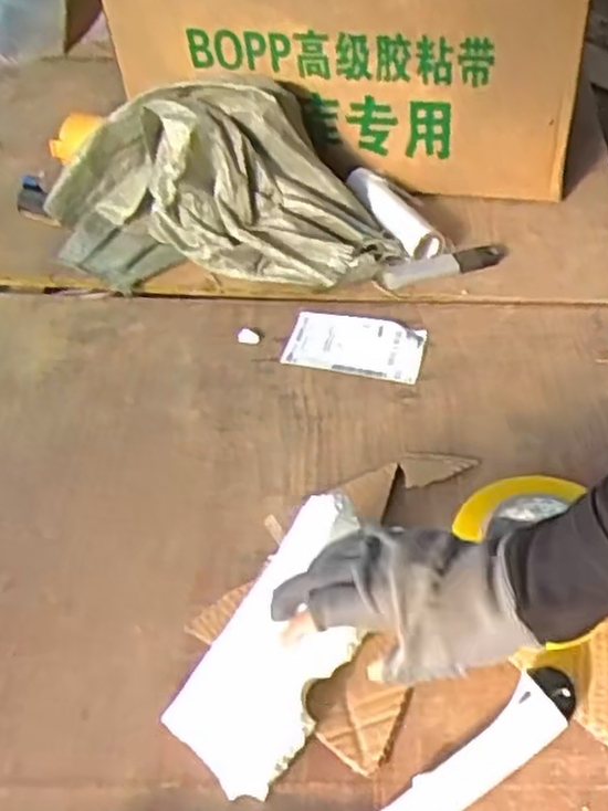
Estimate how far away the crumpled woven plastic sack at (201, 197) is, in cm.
89.4
